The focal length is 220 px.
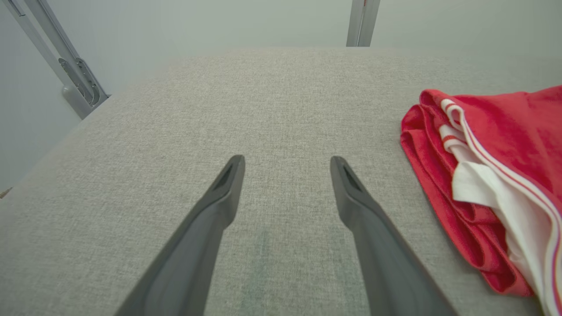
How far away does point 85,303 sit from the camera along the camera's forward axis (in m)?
0.119

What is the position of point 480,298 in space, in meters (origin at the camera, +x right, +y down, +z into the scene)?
(0.110, 0.084, 0.112)

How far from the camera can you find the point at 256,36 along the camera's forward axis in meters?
0.671

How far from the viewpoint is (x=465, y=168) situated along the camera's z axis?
0.136 m

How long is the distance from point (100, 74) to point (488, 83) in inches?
44.46

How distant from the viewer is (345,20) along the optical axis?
0.619 metres

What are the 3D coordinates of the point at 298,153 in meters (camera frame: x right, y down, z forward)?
(0.014, 0.005, 0.184)

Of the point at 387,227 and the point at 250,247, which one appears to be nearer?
the point at 387,227

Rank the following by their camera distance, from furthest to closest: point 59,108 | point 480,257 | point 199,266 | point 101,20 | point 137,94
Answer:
point 101,20, point 59,108, point 137,94, point 480,257, point 199,266

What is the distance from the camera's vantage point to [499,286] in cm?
11.2

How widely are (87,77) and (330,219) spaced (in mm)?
1079

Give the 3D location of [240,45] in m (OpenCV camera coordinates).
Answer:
(-0.135, -0.331, 0.691)

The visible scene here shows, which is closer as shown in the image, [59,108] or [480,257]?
[480,257]

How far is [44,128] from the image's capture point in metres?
0.518

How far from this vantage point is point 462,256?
122 mm

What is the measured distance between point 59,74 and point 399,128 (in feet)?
2.693

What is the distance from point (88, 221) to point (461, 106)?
0.286 m

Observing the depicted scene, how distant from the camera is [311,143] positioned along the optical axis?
19.1 cm

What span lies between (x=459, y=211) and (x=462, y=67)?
0.247 m

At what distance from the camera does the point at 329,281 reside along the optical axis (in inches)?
4.82

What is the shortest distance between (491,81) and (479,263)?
0.242m

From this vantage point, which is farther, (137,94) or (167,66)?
(167,66)

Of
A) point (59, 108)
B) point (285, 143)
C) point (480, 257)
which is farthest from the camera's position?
point (59, 108)
